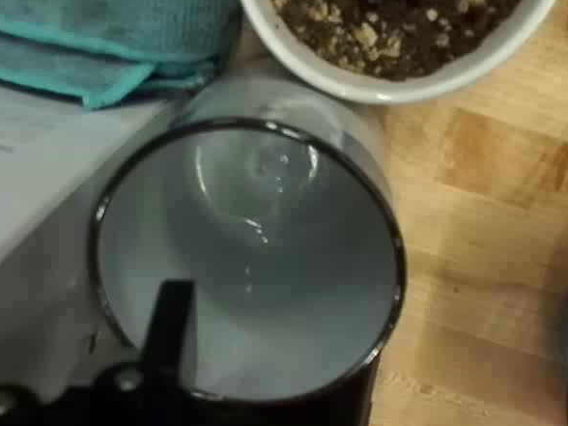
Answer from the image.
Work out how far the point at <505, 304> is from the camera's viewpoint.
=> 253 millimetres
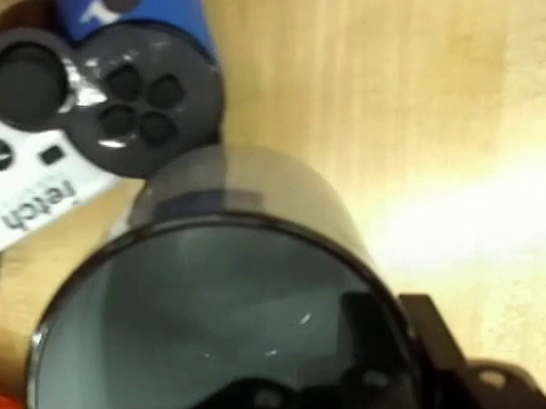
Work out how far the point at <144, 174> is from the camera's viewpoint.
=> 224 millimetres
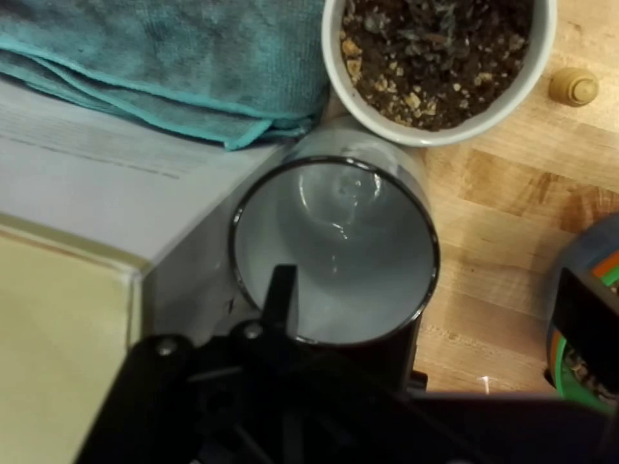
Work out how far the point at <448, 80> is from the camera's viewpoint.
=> 189 millimetres
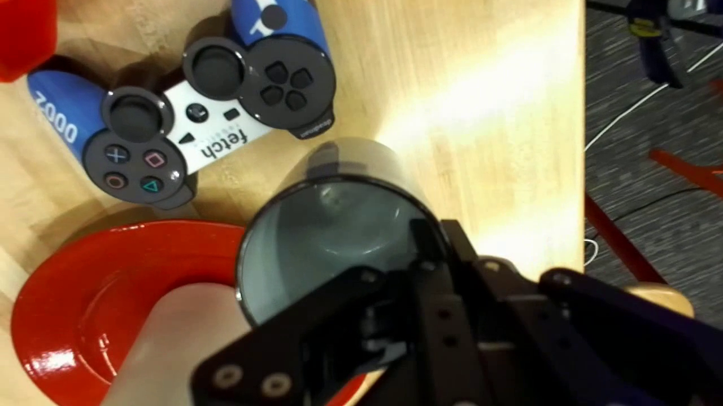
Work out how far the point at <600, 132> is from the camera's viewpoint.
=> 1352 millimetres
